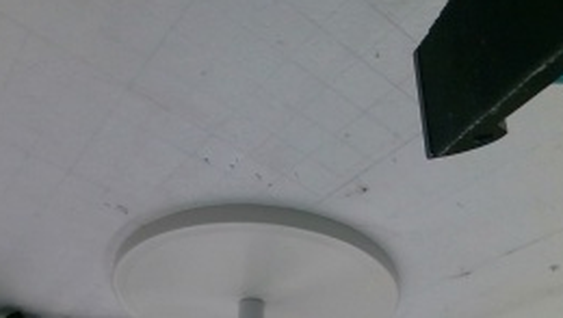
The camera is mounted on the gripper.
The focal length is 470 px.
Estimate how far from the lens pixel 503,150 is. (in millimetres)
242 millimeters
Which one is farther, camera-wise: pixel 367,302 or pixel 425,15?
pixel 367,302
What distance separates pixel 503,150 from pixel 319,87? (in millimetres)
100 millimeters
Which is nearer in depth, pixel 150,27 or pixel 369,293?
pixel 150,27
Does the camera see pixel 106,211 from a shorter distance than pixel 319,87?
no
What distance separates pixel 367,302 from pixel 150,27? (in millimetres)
246 millimeters
